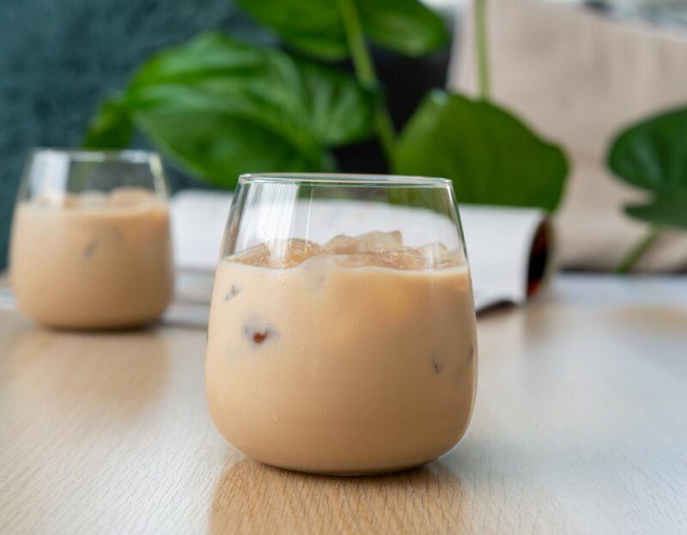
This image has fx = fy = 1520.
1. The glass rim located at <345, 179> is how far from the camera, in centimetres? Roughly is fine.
47 cm
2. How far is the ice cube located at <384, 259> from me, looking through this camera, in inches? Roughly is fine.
18 in
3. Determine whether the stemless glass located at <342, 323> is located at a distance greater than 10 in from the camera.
yep
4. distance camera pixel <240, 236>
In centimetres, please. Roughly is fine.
47 cm
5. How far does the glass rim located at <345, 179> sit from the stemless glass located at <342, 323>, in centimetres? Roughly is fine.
5 cm
